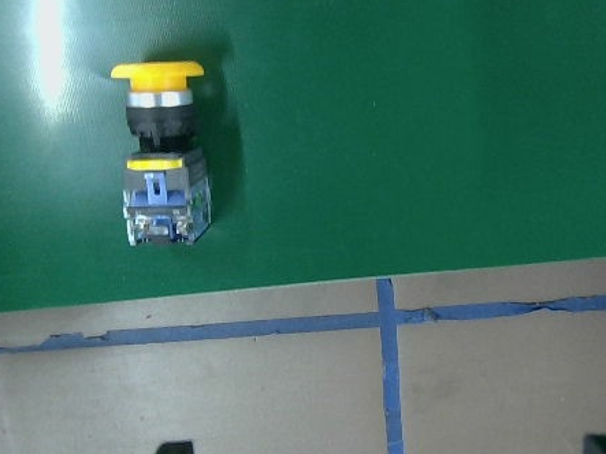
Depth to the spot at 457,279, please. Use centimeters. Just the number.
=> 37.8
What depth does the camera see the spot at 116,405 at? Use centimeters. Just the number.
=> 41.5
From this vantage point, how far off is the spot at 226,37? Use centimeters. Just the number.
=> 29.0
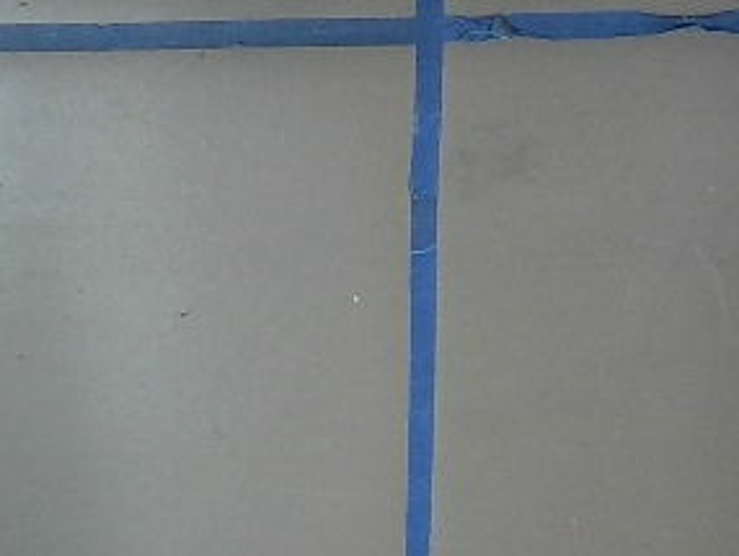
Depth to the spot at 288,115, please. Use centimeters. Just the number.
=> 43.8
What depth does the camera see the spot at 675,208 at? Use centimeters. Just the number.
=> 45.8
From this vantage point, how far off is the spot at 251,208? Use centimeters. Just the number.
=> 45.0
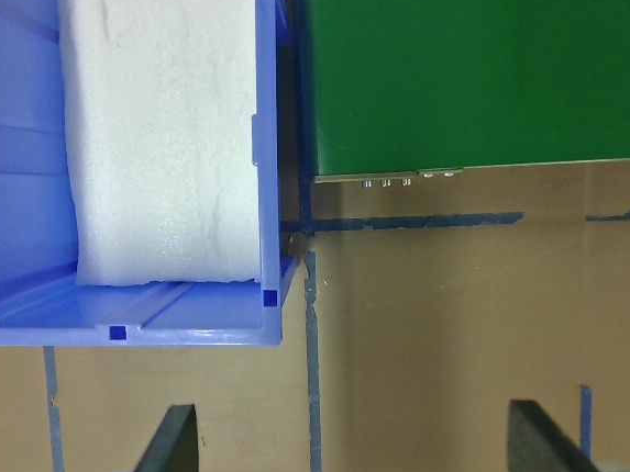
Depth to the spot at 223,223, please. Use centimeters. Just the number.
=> 41.2
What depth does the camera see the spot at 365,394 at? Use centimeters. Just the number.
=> 45.3
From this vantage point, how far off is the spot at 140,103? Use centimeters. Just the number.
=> 40.4
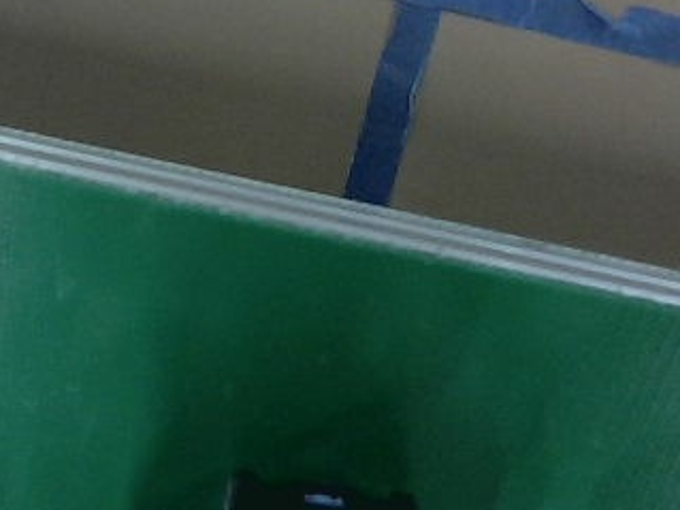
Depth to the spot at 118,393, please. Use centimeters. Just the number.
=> 15.2
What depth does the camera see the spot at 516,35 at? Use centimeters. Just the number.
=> 20.9
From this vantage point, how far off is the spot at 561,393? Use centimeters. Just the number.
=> 15.6
